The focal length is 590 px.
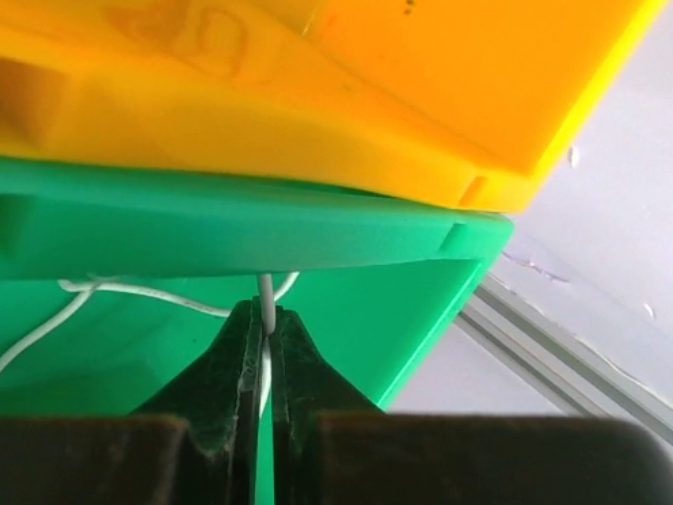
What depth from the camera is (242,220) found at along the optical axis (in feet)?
0.243

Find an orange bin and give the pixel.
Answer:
(457,41)

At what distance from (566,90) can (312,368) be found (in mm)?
80

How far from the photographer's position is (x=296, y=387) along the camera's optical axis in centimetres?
8.8

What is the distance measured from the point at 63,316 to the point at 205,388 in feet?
0.324

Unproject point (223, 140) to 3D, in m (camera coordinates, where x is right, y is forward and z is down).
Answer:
(-0.014, 0.069, -0.013)

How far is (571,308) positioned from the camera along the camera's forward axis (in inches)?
14.42

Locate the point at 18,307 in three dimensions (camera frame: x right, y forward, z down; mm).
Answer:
(-87, 151, 15)

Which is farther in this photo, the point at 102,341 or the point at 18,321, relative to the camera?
the point at 102,341

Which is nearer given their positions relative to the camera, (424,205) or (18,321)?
(424,205)

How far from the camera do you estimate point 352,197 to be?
9.2 cm

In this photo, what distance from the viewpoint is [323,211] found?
85mm

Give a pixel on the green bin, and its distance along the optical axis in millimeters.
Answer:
(106, 212), 59 millimeters

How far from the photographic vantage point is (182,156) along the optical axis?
6.6 centimetres

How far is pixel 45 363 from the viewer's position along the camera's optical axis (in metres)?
0.171

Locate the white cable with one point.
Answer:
[160,295]

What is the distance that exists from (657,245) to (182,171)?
28.8 cm

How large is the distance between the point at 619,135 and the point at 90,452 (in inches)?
11.54

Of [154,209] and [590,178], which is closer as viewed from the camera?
[154,209]

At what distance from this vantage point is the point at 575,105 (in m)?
0.127
